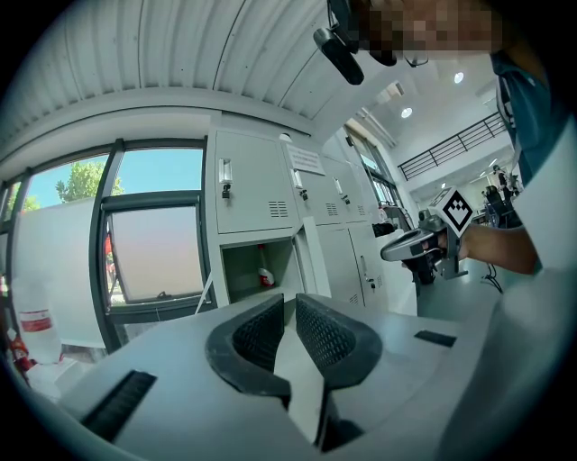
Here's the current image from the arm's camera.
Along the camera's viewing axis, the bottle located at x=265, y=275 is 66.9 centimeters out.
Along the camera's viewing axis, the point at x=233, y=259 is 70.2 centimeters out.
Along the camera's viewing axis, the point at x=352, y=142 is 229.1 centimeters out.
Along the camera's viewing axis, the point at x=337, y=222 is 64.3 centimeters out.
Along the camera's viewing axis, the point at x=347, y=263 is 60.0 centimeters out.
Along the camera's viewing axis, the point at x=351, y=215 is 72.9 centimeters out.
